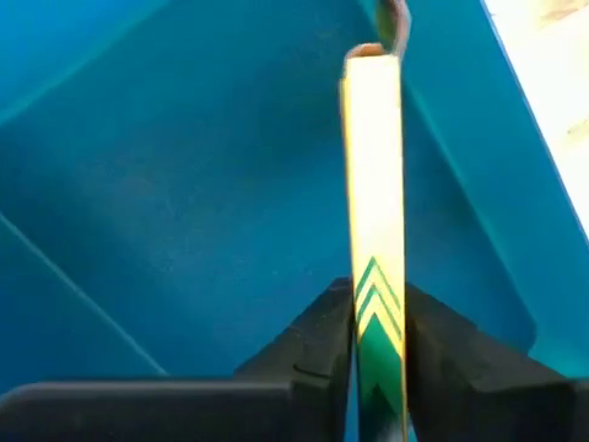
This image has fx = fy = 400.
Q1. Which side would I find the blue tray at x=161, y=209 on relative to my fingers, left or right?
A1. left

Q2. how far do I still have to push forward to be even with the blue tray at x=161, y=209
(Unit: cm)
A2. 6.4 cm

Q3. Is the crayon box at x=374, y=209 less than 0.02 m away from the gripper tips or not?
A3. no

